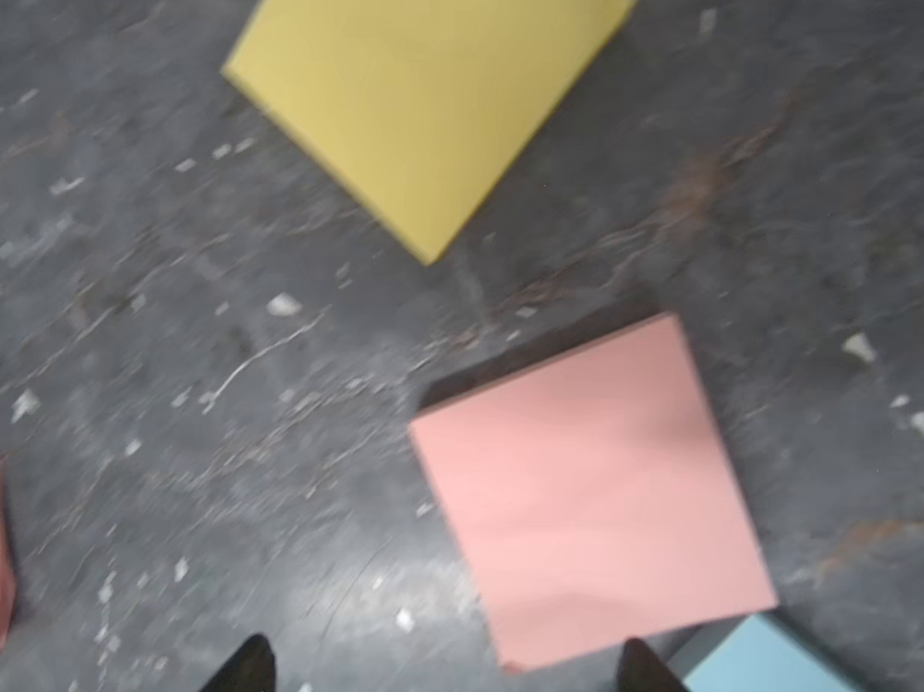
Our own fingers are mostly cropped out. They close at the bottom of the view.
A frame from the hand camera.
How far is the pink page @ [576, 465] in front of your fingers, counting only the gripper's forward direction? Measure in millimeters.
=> 59 millimeters
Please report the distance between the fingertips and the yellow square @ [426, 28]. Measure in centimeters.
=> 14.0 centimeters
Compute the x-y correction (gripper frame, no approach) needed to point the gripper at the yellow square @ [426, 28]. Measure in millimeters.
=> 8 millimeters to the left, then 103 millimeters up
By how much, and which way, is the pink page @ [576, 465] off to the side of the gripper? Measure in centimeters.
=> 3.5 centimeters to the right
